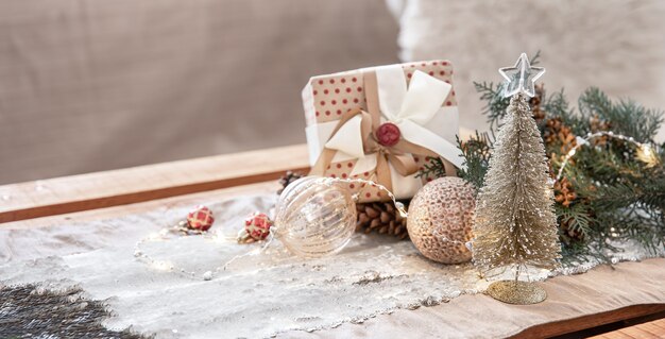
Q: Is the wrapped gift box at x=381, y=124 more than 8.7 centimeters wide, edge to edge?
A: yes
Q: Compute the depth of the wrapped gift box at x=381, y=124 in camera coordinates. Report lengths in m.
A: about 1.288 meters
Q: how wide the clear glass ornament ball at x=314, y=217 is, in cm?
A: about 7.8 centimeters
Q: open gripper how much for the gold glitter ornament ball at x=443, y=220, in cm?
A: about 7.8 centimeters
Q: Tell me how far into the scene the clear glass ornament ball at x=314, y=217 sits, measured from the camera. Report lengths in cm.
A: about 120.0 centimeters
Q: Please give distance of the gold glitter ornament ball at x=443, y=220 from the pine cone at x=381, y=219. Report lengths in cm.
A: about 12.1 centimeters
